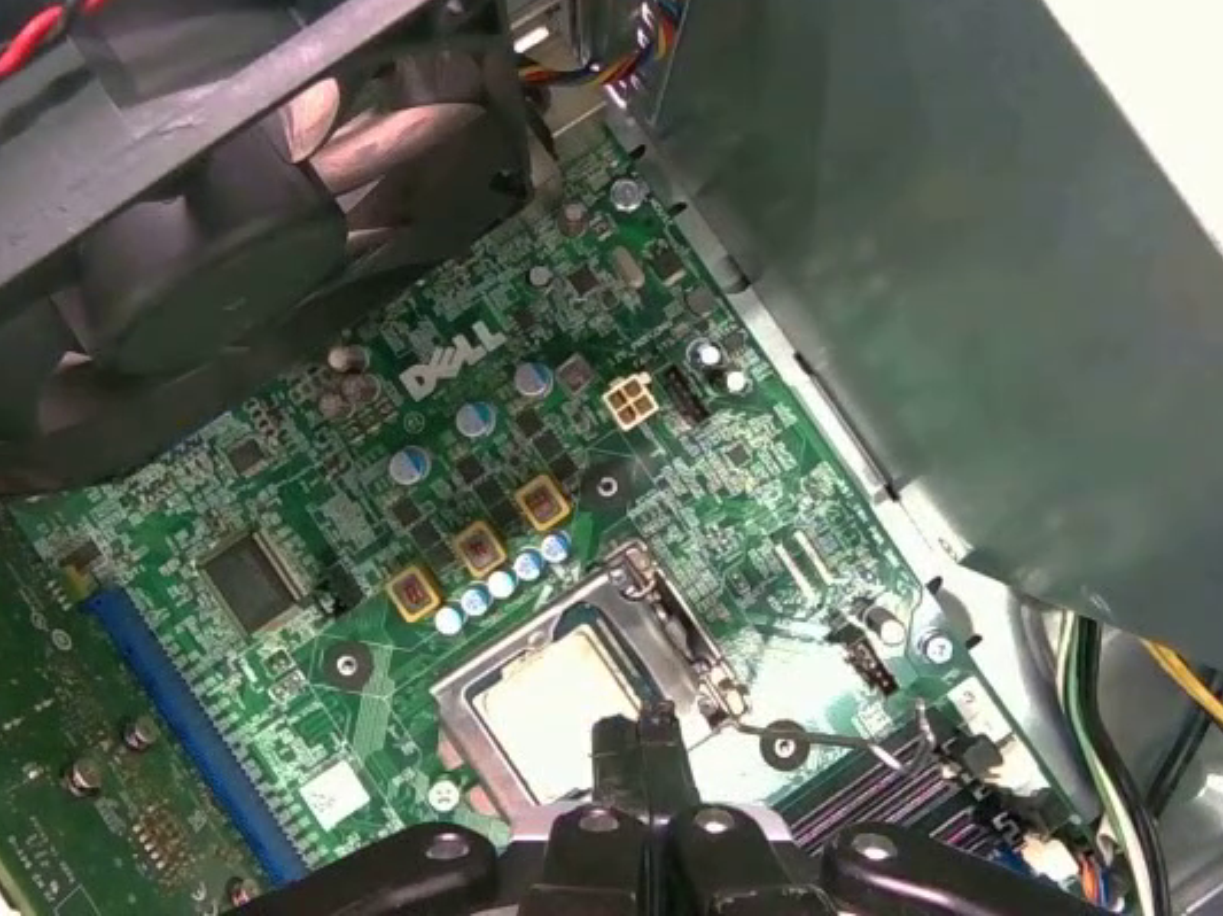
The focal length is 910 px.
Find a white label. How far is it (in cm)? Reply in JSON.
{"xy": [421, 377], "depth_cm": 22.0}
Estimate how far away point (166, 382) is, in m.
0.156
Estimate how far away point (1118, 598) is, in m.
0.145
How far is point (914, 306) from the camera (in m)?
0.148
